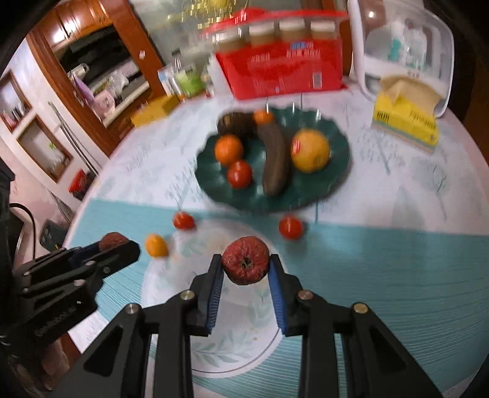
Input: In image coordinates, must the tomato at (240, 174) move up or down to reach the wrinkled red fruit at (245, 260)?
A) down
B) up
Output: A) down
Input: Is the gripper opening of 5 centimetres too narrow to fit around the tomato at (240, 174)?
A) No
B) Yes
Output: A) No
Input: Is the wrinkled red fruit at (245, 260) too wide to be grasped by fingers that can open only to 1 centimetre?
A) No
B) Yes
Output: B) Yes
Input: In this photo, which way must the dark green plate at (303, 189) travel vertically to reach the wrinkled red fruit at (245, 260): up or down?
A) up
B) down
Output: B) down
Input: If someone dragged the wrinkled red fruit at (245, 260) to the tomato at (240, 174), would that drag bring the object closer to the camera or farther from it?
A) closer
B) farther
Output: B) farther
